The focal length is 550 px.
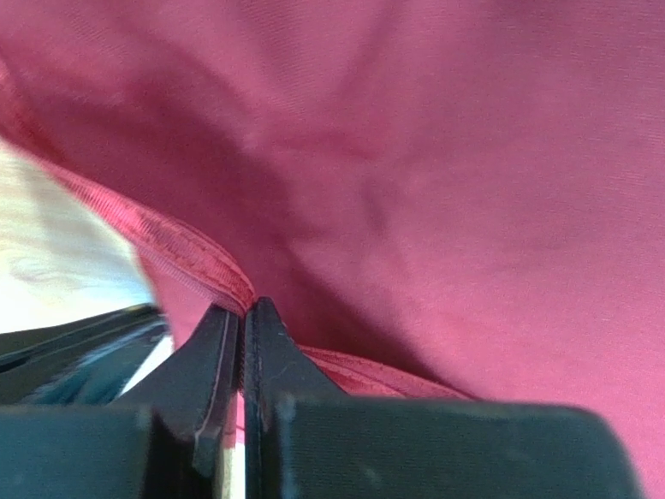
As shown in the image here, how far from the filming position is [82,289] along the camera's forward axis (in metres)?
0.226

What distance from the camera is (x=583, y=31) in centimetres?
11.6

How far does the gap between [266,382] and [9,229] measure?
0.601 ft

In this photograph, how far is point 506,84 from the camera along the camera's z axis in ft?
0.414

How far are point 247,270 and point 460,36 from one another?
0.315 feet

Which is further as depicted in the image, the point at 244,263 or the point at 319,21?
the point at 244,263

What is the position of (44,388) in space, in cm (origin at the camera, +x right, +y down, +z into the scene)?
(-9.0, 4.3, 16.0)

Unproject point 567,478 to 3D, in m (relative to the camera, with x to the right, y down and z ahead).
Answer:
(0.013, 0.013, 0.034)

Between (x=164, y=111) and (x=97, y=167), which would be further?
(x=97, y=167)

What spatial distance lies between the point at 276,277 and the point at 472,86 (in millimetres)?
84

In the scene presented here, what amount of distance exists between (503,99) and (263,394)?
0.281ft

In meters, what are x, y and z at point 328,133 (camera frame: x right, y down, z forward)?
(-0.002, -0.031, 0.147)

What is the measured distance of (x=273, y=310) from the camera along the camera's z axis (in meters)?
0.134

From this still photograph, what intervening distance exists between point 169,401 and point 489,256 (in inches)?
4.07

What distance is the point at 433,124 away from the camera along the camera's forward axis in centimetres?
13.6

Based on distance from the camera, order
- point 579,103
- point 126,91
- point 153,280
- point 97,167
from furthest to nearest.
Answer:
point 153,280, point 97,167, point 126,91, point 579,103

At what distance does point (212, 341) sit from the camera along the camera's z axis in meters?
0.107

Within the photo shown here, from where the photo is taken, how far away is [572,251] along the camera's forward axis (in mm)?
148

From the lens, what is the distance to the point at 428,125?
0.137m

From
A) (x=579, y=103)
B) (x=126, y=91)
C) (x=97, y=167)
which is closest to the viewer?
(x=579, y=103)

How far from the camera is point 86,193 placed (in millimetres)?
186

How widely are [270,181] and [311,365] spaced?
0.257 feet

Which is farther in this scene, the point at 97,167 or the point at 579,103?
the point at 97,167
